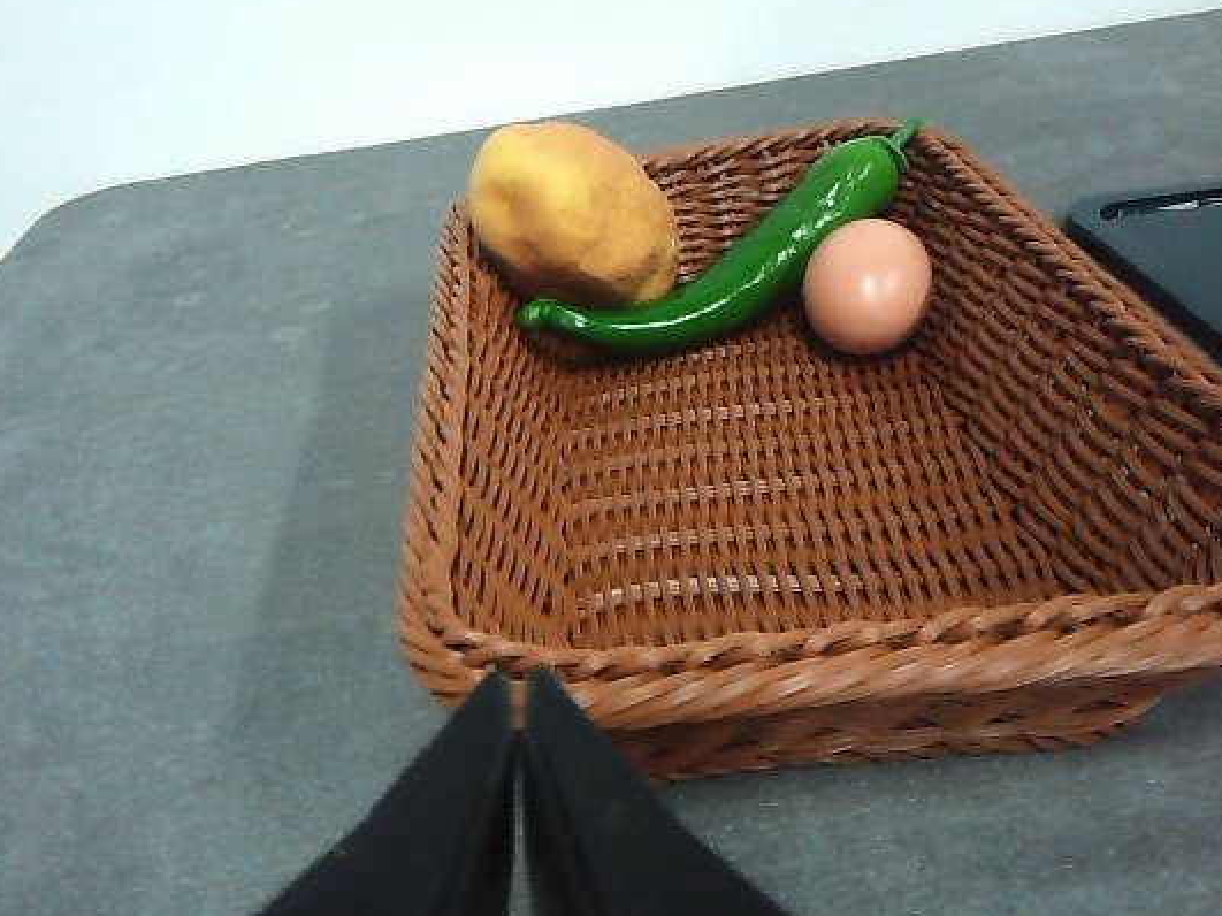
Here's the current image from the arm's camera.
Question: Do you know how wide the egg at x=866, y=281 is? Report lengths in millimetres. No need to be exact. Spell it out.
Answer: forty-one millimetres

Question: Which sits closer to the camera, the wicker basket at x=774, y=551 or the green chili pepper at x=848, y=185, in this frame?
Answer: the wicker basket

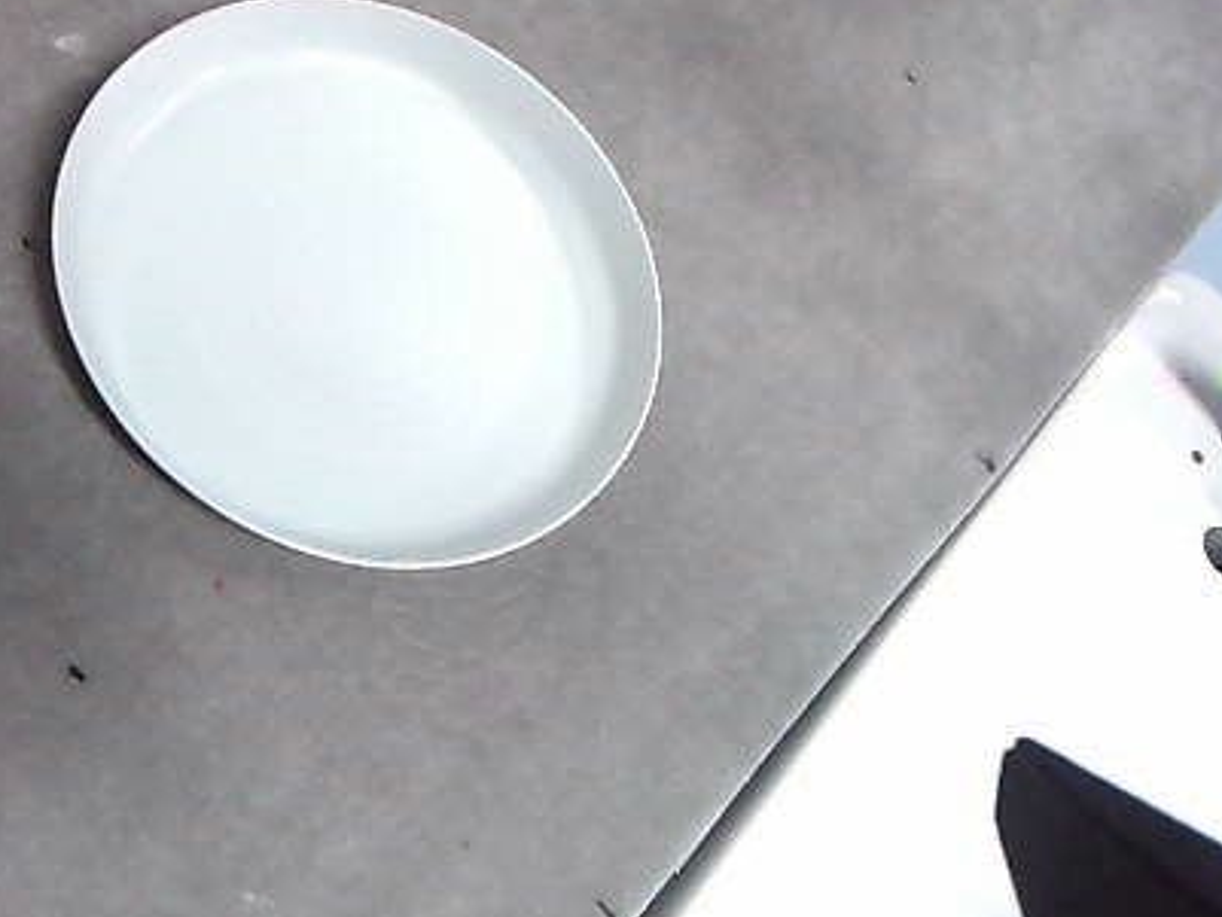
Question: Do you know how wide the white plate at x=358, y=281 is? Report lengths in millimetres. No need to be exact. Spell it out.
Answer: one hundred eighty-eight millimetres

